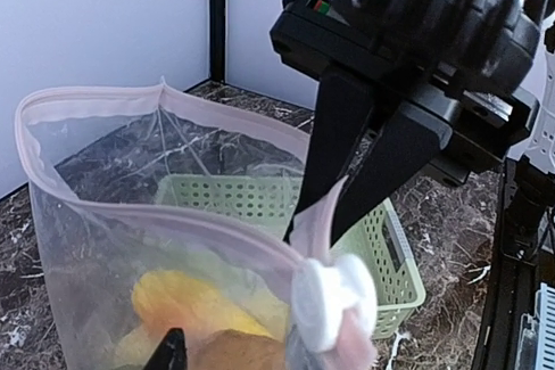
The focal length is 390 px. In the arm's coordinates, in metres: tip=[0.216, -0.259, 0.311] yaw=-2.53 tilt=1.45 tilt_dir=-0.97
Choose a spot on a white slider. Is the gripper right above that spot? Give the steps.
White slider: at (333, 298)
Where the gripper would land: below the picture
Gap right in the picture ≈ 0.018 m
Gap up in the picture ≈ -0.008 m, ignoring height (the point only appears above the landing spot because of the viewpoint)
Picture right, in the arm's axes = (cos(yaw), sin(yaw)) = (cos(-2.53), sin(-2.53)) = (-0.819, -0.574)
Picture up, in the arm's axes = (-sin(yaw), cos(yaw)) = (0.574, -0.819)
Move = gap right × picture right + gap up × picture up = 0.018 × (-0.819, -0.574) + (-0.008) × (0.574, -0.819) = (-0.019, -0.004) m
Goal = tip + move = (0.216, -0.259) + (-0.019, -0.004) = (0.197, -0.263) m
Length of the move = √((-0.019)² + (-0.004)²) = 0.019 m
Lined up (within 0.02 m)? 0.019 < 0.02, so yes
